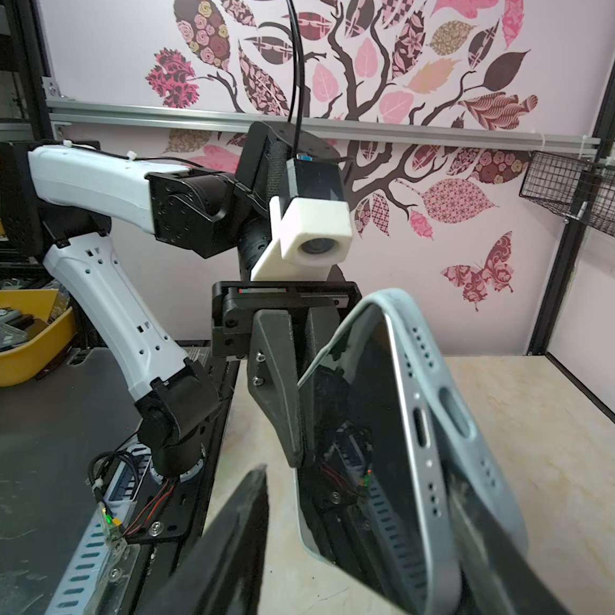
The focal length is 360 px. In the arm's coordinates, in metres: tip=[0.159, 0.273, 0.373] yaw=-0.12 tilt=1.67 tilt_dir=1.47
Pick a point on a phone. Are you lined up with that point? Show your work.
Phone: pixel (418, 411)
Going straight down, the gripper lands: below the image
Offset right in the image ≈ 0.016 m
Offset up in the image ≈ 0.002 m
Image right, in the arm's axes = (cos(yaw), sin(yaw)) = (cos(-0.12), sin(-0.12)) = (0.993, -0.120)
Image up, in the arm's axes = (-sin(yaw), cos(yaw)) = (0.120, 0.993)
Move = offset right × image right + offset up × image up = 0.016 × (0.993, -0.120) + 0.002 × (0.120, 0.993) = (0.016, 0.000) m
Target = tip + move = (0.159, 0.273) + (0.016, 0.000) = (0.175, 0.273) m
Distance to move = √(0.016² + 0.000²) = 0.016 m
Lined up (within 0.02 m)? 0.016 < 0.02, so yes
